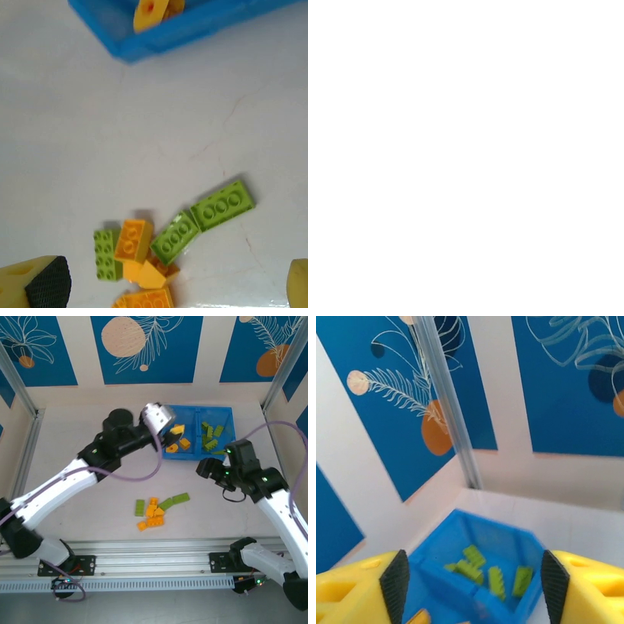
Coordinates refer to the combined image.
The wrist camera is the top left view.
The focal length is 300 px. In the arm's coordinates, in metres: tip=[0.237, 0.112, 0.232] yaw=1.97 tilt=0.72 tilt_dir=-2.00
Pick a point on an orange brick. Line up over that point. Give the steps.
Orange brick: at (147, 305)
Going straight down, the gripper lands at: (294, 207)
Offset right in the picture ≈ -0.156 m
Offset up in the picture ≈ -0.120 m
Picture right, in the arm's axes = (cos(yaw), sin(yaw)) = (cos(1.97), sin(1.97)) = (-0.389, 0.921)
Picture up, in the arm's axes = (-sin(yaw), cos(yaw)) = (-0.921, -0.389)
Move = offset right · picture right + offset up · picture up = -0.156 · (-0.389, 0.921) + (-0.120) · (-0.921, -0.389) = (0.171, -0.097) m
Goal = tip + move = (0.237, 0.112) + (0.171, -0.097) = (0.408, 0.015) m
Distance to move = √(0.171² + (-0.097)²) = 0.197 m
Lined up to begin with (within 0.02 m)? 0.197 ≥ 0.02, so no
